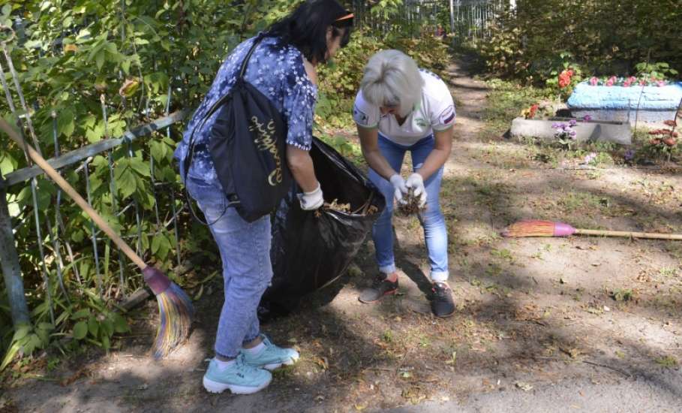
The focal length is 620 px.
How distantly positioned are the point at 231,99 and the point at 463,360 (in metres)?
1.64

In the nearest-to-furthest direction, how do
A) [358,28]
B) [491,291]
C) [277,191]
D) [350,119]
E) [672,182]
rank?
[277,191], [491,291], [672,182], [350,119], [358,28]

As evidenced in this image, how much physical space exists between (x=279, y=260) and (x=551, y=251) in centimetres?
197

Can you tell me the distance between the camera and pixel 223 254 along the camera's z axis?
7.96 ft

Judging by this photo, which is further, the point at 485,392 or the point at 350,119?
the point at 350,119

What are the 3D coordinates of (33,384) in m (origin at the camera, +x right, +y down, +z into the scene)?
(-1.35, 0.78, 2.71)

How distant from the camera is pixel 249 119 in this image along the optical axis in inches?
82.4

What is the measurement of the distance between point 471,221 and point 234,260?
256 centimetres

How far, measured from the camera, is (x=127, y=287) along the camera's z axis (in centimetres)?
326

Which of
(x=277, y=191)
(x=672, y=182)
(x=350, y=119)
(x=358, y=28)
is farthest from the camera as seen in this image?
(x=358, y=28)

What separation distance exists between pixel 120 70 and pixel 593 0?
9730mm

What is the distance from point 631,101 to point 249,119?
5.99 meters

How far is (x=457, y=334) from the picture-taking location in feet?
10.2

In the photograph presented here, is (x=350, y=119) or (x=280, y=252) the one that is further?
(x=350, y=119)

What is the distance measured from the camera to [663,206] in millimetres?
4660

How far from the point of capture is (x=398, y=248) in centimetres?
416

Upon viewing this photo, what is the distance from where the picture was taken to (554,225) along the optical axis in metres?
4.16

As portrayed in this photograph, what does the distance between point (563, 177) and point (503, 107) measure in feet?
9.86

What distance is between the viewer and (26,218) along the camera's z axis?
9.23 ft

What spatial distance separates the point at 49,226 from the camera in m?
2.78

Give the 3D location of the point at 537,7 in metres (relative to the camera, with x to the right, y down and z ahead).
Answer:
(3.37, -3.41, 10.59)

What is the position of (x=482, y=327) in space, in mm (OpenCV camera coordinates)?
(729, 619, 3180)

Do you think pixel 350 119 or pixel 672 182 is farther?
pixel 350 119
